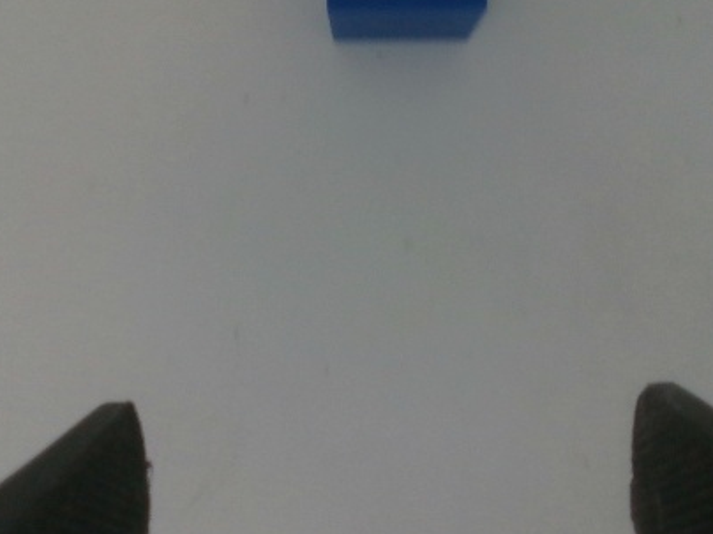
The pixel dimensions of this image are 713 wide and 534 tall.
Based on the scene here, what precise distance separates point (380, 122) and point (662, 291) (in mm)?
127

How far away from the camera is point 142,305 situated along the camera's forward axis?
0.310m

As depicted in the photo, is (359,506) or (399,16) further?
(359,506)

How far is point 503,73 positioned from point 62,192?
174mm

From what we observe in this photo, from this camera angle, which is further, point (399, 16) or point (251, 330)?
point (251, 330)

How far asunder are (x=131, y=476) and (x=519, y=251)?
0.219 m

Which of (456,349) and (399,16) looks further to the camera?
(456,349)

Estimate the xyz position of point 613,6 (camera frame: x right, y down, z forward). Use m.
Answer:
(0.097, -0.099, 0.300)

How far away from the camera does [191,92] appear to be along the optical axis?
0.304 metres

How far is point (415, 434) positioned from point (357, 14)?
0.159 meters

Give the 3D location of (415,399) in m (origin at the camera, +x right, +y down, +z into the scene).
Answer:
(0.023, 0.052, 0.312)

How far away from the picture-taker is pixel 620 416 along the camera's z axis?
0.311m

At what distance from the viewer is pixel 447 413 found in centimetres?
31.2

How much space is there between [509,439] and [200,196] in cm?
15.2

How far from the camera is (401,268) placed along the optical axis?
309 millimetres

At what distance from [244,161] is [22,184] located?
0.085 meters

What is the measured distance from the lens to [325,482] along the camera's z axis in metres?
0.315

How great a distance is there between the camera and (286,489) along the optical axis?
0.315 metres

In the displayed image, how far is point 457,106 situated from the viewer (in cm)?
30.4

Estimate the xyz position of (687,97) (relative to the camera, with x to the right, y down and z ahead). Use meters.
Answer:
(0.126, -0.065, 0.302)

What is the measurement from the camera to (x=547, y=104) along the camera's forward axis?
0.996 feet
